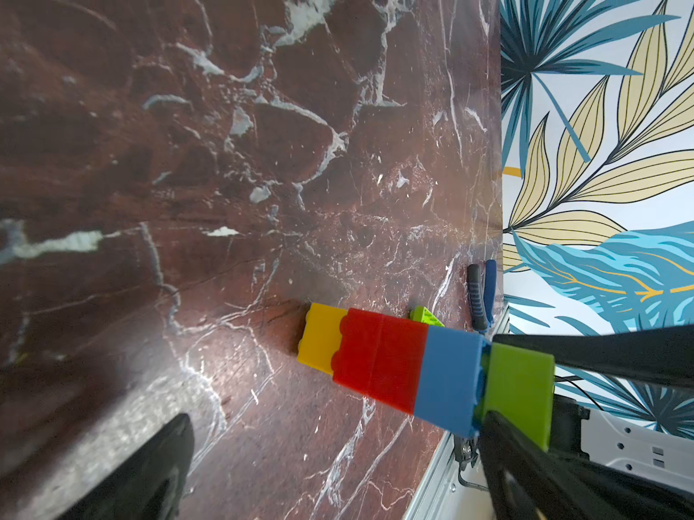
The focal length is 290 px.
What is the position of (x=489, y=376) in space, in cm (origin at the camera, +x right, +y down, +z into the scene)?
(5.1, 3.9, 10.7)

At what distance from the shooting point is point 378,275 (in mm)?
240

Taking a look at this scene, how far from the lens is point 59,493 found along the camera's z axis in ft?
0.295

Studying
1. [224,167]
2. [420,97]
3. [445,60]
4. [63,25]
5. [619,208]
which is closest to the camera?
[63,25]

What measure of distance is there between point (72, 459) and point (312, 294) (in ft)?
0.390

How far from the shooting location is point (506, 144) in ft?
2.116

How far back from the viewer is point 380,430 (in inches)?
9.90

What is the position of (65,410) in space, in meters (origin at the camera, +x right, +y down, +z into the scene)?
(-0.090, 0.045, 0.091)

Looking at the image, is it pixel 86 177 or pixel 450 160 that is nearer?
pixel 86 177

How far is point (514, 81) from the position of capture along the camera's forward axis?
24.04 inches

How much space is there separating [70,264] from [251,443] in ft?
0.363

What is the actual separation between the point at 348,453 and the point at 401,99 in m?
0.276

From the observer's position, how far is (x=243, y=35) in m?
0.136

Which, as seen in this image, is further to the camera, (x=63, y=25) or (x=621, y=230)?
(x=621, y=230)

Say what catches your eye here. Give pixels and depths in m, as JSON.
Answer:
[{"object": "red block", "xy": [394, 364], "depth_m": 0.119}]

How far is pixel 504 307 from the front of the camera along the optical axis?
0.697 meters

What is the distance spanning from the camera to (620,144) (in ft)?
1.784

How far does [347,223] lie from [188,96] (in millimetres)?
116
